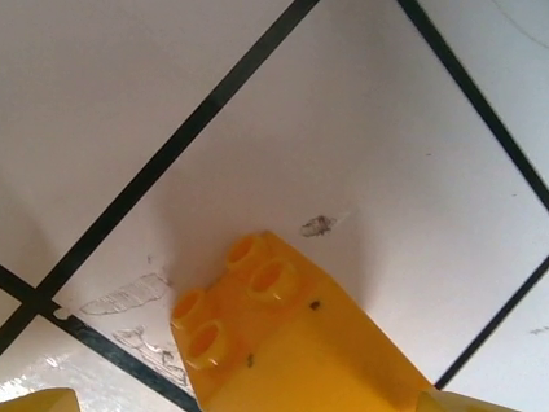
(1) i need the depth for the surface at [413, 31]
[inches] A rough figure will do.
Solution: 5in.
(2) Work out how far the surface at [162, 244] is from the camera's viewpoint. [inches] A rough figure will do.
Solution: 4in.
(3) how far away is the surface at [414, 384] from the surface at [162, 244]
[inches] A rough figure will do.
Solution: 2in.
(4) depth of the surface at [56, 57]
[inches] A rough figure will do.
Solution: 4in.
